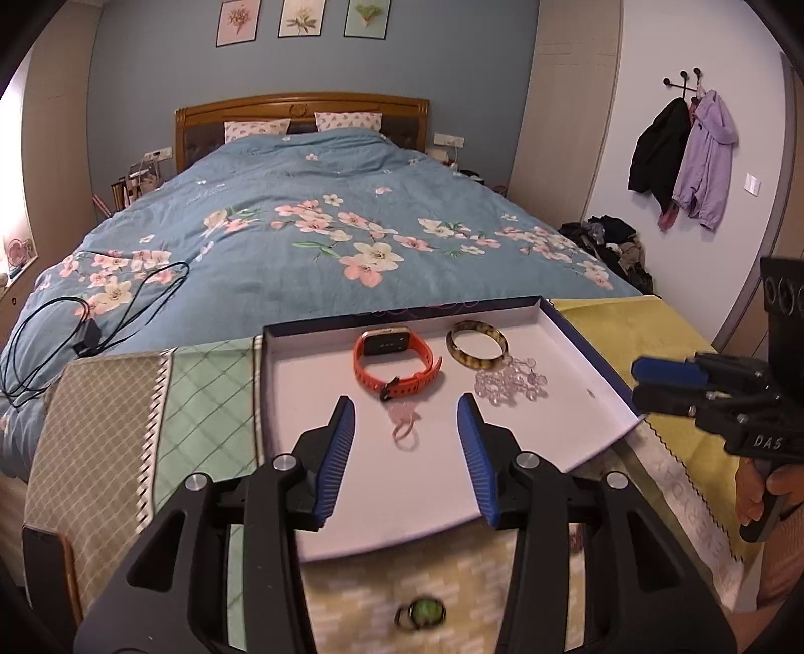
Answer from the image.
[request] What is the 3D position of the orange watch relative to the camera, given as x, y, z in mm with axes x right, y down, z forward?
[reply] (-7, 13, 267)
